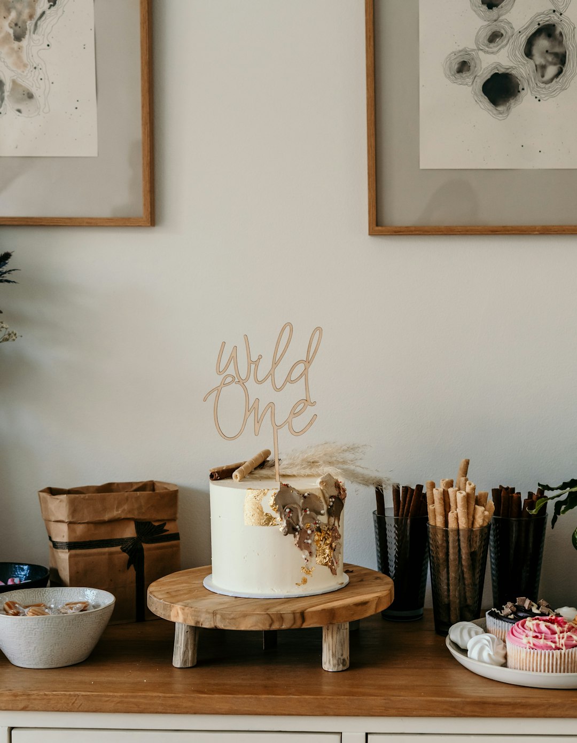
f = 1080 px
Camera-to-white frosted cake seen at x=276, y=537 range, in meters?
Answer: 1.3 m
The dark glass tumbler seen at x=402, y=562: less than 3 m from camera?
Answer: yes
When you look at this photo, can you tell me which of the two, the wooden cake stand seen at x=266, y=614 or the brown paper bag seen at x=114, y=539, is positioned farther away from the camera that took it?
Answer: the brown paper bag
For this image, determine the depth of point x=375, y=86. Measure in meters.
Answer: 1.6 m
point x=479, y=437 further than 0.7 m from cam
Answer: yes
